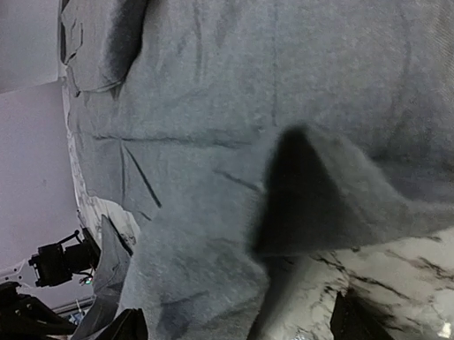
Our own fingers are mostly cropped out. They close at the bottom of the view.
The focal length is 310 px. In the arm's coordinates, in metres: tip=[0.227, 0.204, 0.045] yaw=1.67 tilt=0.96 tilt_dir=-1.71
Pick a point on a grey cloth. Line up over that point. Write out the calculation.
Grey cloth: at (304, 107)
Going straight down, the gripper lands at: (303, 286)
Offset right in the picture ≈ -0.001 m
Offset up in the picture ≈ 0.069 m
Picture right, in the arm's axes = (cos(yaw), sin(yaw)) = (cos(1.67), sin(1.67)) = (-0.099, 0.995)
Picture up, in the arm's axes = (-sin(yaw), cos(yaw)) = (-0.995, -0.099)
Move = offset right × picture right + offset up × picture up = -0.001 × (-0.099, 0.995) + 0.069 × (-0.995, -0.099) = (-0.069, -0.008) m
Target = tip + move = (0.227, 0.204) + (-0.069, -0.008) = (0.158, 0.196) m
Distance to move = √((-0.069)² + (-0.008)²) = 0.069 m
Lined up already (within 0.02 m)? 0.069 ≥ 0.02, so no
